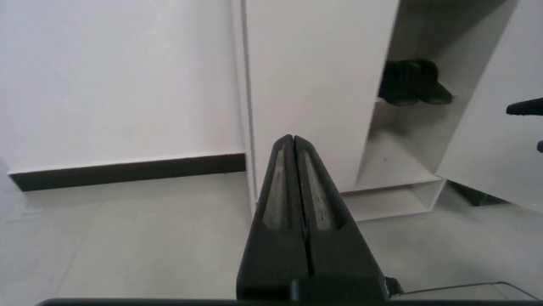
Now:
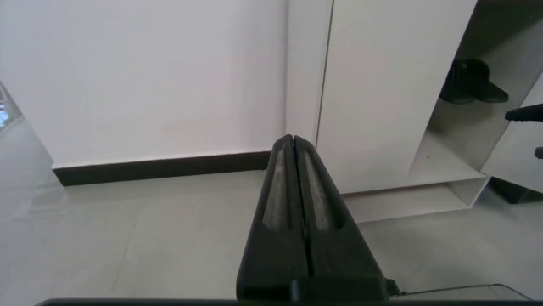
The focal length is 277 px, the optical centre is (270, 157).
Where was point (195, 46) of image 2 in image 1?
[143, 50]
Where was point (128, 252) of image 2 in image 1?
[76, 257]
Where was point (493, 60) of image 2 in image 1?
[442, 61]
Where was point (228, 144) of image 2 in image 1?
[188, 148]
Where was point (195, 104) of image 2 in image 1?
[149, 108]
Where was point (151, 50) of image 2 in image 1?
[98, 54]
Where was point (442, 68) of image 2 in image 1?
[375, 69]
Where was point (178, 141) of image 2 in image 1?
[136, 145]
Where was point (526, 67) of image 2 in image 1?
[470, 68]
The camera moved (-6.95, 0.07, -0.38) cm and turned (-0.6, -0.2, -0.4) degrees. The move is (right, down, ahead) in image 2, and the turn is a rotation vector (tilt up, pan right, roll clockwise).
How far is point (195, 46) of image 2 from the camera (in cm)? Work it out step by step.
Same point in image 1: (143, 50)
Lens distortion: small
Without the rotation = (143, 50) rotated by (0.6, 0.2, 0.4) degrees = (144, 46)
Shift in x = 144 − 195 = -51 px
Pixels from centre = 144 − 270 = -126 px
Depth = (focal length × move right − pixels from centre × move ahead) ÷ shift = (277 × (-6.95) − (-126) × (-0.38)) ÷ (-51) = (-1925.15 − 47.88) ÷ (-51) = -1973.03 ÷ (-51) = 38.7 cm
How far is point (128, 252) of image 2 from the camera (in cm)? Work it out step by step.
Same point in image 1: (76, 257)
Lens distortion: small
Without the rotation = (76, 257) rotated by (0.6, 0.2, 0.4) degrees = (77, 252)
Shift in x = 77 − 128 = -51 px
Pixels from centre = 77 − 270 = -193 px
Depth = (focal length × move right − pixels from centre × move ahead) ÷ shift = (277 × (-6.95) − (-193) × (-0.38)) ÷ (-51) = (-1925.15 − 73.34) ÷ (-51) = -1998.49 ÷ (-51) = 39.2 cm
